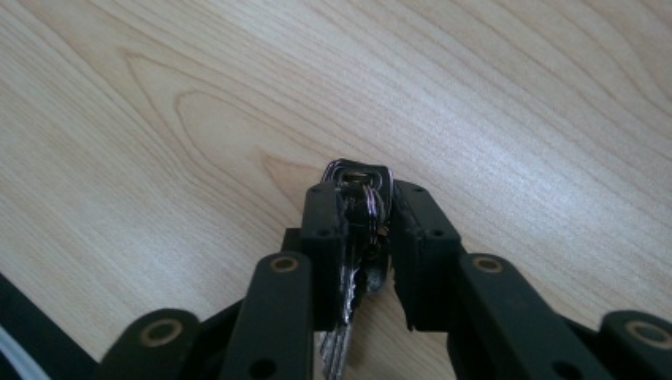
Work out how far the wooden table located at (198,119) is from the camera's viewpoint.

131 millimeters.

